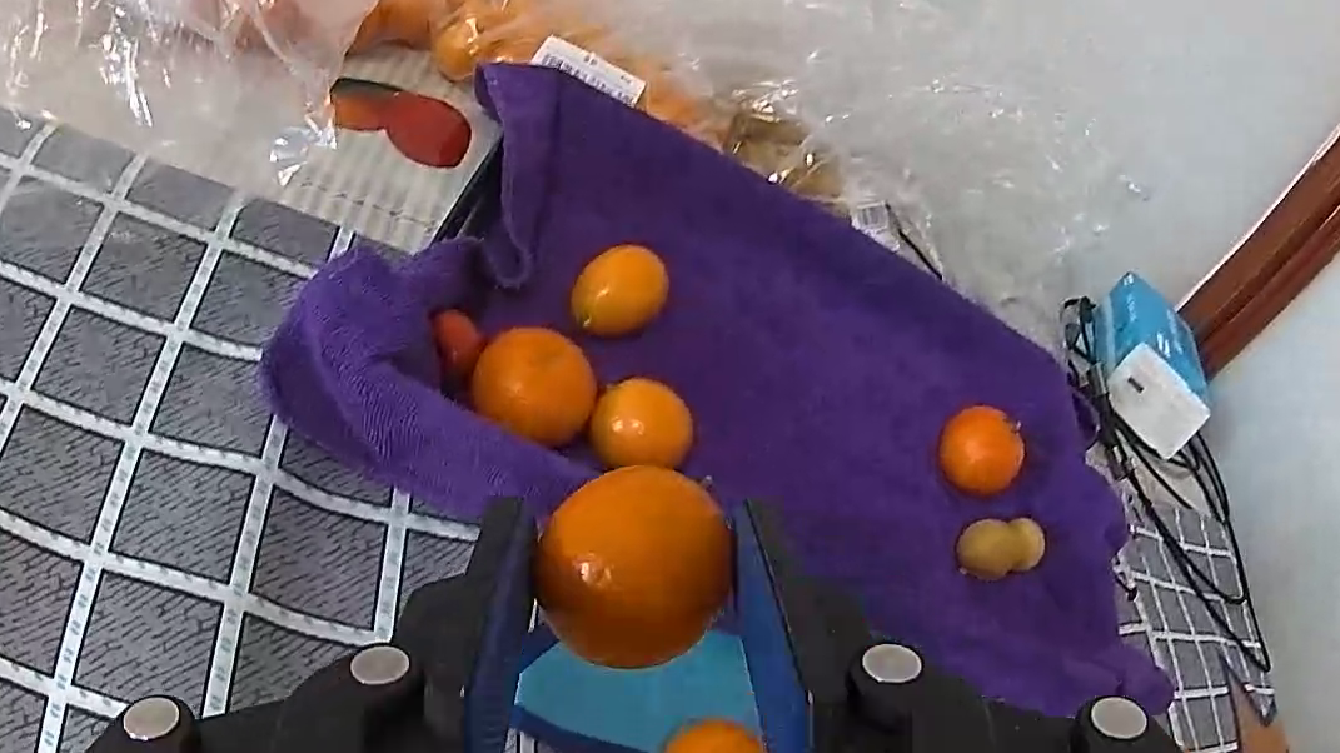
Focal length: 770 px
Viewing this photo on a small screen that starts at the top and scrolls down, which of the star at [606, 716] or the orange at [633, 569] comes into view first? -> the orange
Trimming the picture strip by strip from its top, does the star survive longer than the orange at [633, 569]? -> yes
